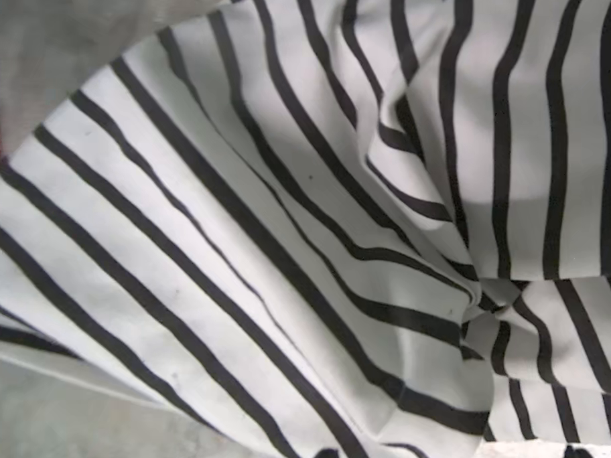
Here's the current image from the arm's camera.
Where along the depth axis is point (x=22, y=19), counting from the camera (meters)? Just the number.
0.408
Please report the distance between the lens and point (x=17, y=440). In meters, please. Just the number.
0.485
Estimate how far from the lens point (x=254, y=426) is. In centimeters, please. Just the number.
16.0
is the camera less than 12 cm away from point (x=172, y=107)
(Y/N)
N
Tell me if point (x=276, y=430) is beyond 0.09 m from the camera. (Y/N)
Y
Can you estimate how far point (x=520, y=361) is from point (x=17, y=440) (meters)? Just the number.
0.466
